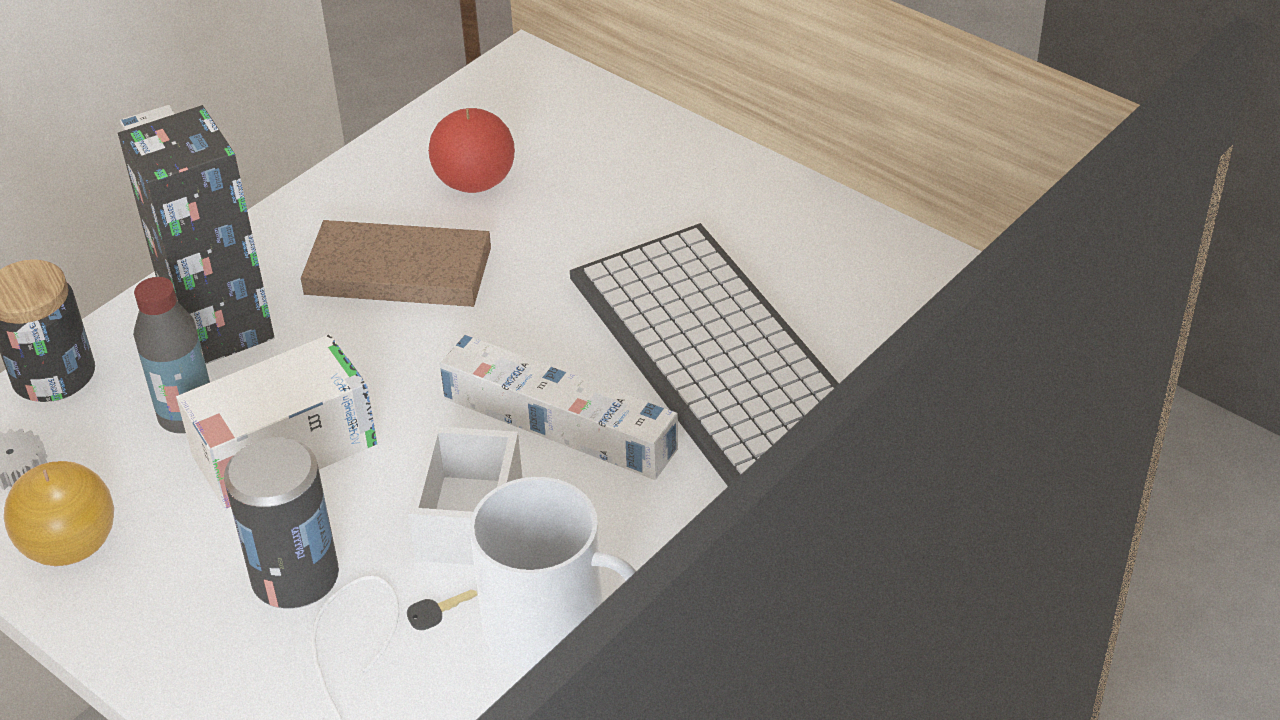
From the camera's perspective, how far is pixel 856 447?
1.16 metres

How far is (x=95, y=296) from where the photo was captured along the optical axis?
2.15 m

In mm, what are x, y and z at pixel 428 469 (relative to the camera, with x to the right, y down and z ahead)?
(-159, 82, 1454)

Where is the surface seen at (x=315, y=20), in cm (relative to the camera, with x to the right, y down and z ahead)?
(-37.4, -39.1, 222.7)

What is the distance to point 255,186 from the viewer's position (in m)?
2.27

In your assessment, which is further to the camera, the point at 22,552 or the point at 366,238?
the point at 366,238

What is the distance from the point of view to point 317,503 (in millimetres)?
1377

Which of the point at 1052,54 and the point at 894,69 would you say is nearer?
the point at 894,69

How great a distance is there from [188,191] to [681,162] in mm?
493

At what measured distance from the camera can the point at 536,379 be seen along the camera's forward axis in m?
1.54

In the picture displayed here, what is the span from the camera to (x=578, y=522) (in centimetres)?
138.3

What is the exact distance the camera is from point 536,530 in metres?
1.41

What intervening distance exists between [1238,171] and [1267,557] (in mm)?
518

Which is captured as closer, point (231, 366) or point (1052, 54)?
point (231, 366)

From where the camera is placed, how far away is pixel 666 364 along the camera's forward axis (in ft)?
5.19

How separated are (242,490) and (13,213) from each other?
0.79 m

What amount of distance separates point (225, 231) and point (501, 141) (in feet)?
0.98
